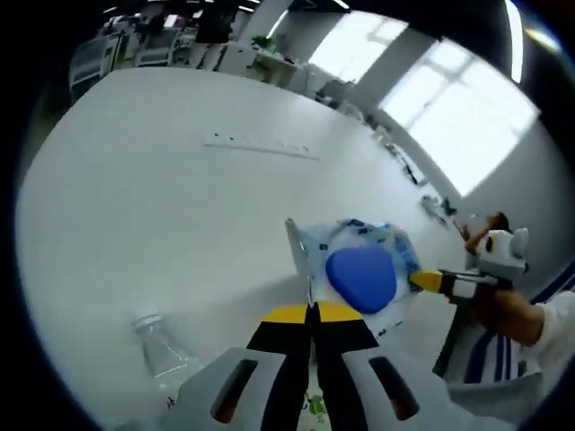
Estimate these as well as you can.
Next: the point at (x=220, y=317) or the point at (x=394, y=190), which is closer to the camera?
the point at (x=220, y=317)
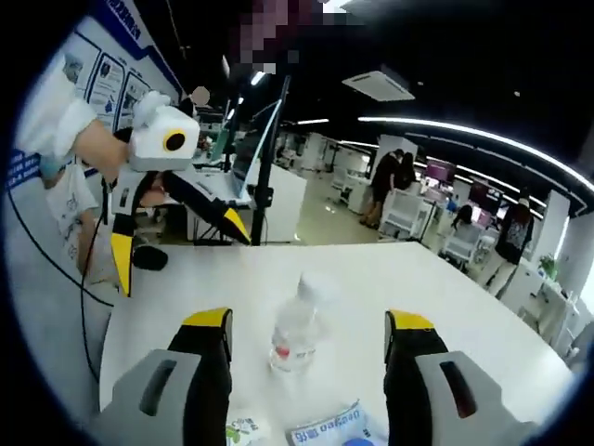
Next: the point at (x=415, y=183) or the point at (x=300, y=382), which is closer to the camera?
the point at (x=300, y=382)
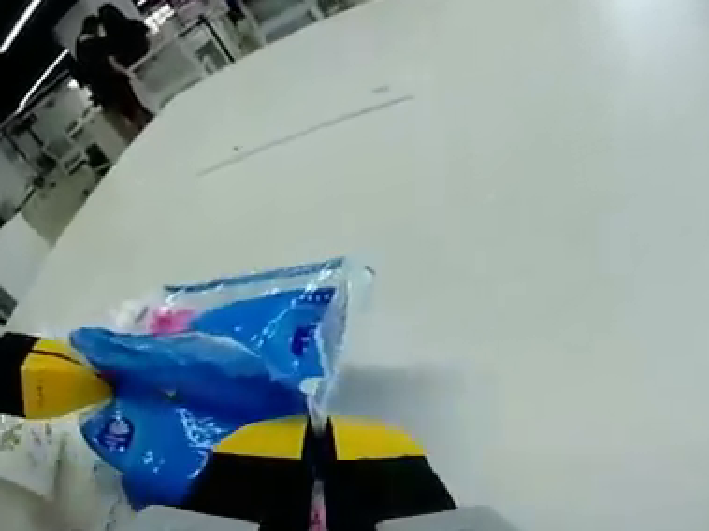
Next: the point at (x=524, y=438) or the point at (x=378, y=23), which is closer to the camera?
the point at (x=524, y=438)
